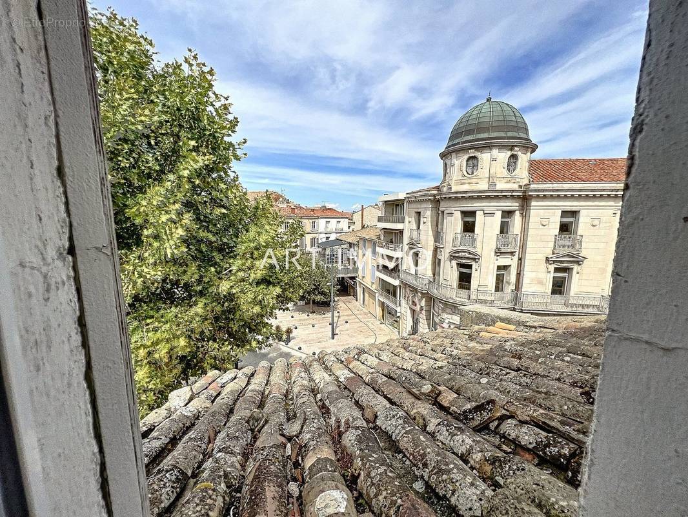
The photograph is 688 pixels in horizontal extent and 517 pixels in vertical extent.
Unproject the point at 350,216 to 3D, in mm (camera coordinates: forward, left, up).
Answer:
(40844, -964, 5923)

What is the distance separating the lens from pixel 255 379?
4.09 meters

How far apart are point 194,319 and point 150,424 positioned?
9.54ft

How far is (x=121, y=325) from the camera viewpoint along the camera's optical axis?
90 centimetres

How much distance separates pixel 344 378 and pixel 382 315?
2073 centimetres

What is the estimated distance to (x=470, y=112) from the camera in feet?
51.6

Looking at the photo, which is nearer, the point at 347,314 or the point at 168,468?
the point at 168,468

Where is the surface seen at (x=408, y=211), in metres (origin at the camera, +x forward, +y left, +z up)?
(19.80, -4.43, 3.27)

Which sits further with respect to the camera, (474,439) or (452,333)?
(452,333)

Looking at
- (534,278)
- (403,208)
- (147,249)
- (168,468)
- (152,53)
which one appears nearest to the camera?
(168,468)

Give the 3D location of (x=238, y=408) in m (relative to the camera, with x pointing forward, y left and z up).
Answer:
(2.93, 1.08, -1.53)

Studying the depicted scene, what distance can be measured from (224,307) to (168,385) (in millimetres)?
1812

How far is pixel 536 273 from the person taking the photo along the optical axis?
1495cm

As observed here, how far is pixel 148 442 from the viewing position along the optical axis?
226 centimetres

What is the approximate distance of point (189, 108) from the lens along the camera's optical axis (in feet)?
18.5

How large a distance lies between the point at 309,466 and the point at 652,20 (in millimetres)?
2360

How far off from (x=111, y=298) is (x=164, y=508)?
1.47 metres

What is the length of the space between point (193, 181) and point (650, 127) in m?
6.37

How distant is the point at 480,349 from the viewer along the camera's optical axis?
4402 mm

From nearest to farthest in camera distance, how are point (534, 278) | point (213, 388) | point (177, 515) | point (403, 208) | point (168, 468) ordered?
point (177, 515) → point (168, 468) → point (213, 388) → point (534, 278) → point (403, 208)

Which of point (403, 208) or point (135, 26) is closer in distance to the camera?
point (135, 26)

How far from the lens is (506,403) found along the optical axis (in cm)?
236

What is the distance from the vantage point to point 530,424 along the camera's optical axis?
207 centimetres
